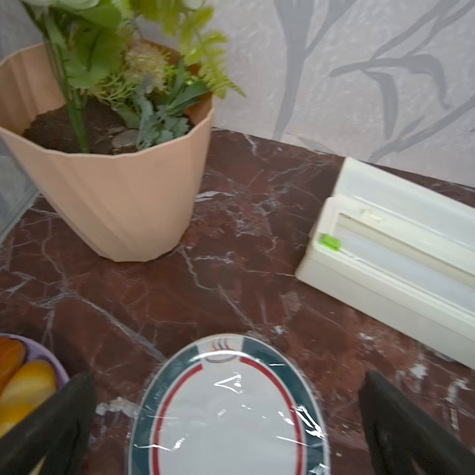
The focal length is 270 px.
Tool tip moves 3 inches along its heading. Still short of the plate at x=231, y=416 afterwards? Yes or no?
=> Yes
how far is the plate at x=231, y=416 off the gripper line vertically in the hand cam
(in inches) A rough figure will do.
=> In the eye-in-hand camera, the up/down gap between the gripper's aim and the plate at x=231, y=416 is 7 inches down.
